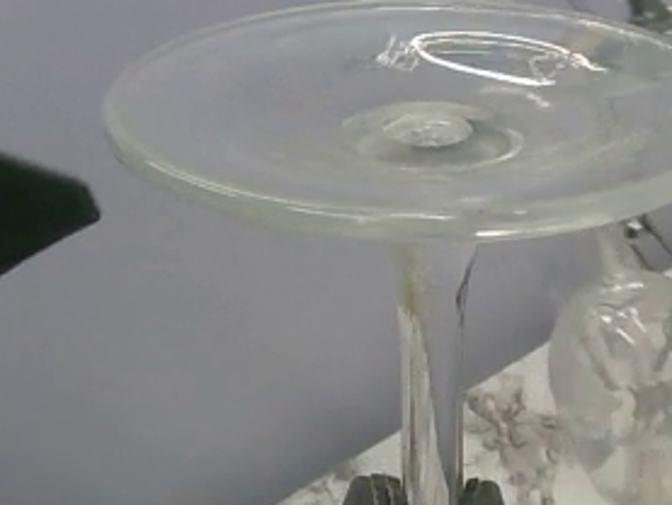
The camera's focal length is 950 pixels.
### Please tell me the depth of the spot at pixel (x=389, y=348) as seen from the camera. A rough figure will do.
830 millimeters

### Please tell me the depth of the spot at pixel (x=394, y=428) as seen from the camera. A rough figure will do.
848 millimeters

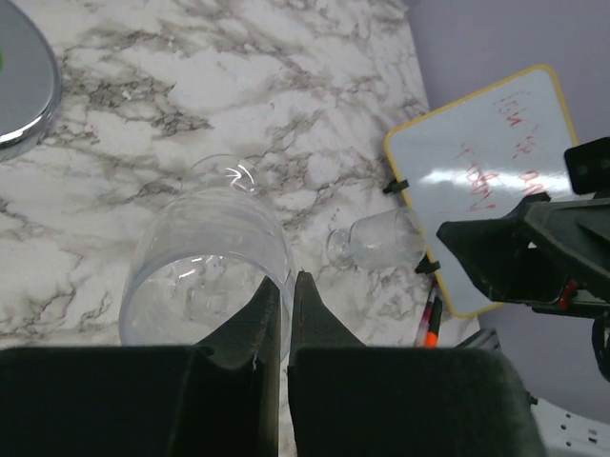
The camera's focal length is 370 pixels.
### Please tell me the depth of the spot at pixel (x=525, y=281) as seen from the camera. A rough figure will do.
274 millimeters

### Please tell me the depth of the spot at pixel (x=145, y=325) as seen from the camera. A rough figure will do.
142 millimeters

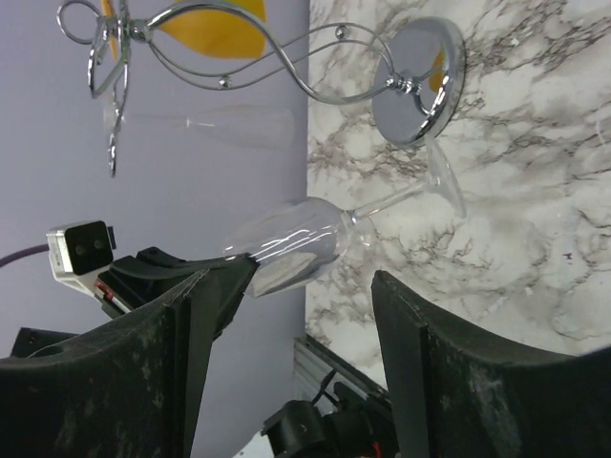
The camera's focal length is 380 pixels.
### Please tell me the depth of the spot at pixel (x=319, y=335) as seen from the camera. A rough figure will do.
708 millimeters

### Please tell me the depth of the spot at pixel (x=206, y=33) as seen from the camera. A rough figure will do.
406 millimeters

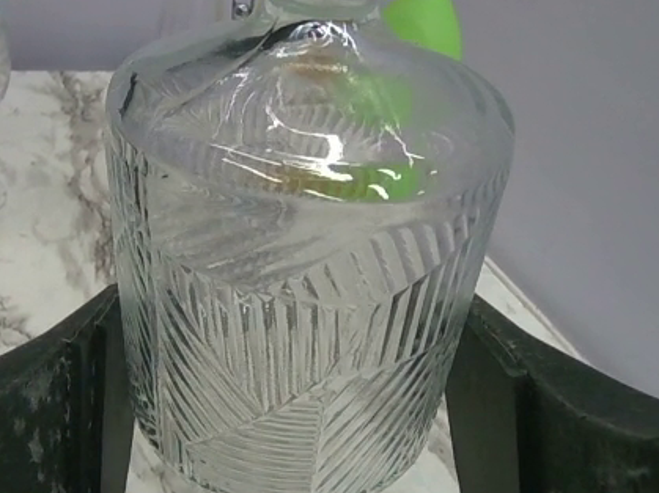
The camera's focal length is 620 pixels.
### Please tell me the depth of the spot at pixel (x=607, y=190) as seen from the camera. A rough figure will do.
605 millimeters

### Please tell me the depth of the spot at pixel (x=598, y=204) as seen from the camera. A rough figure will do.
616 millimeters

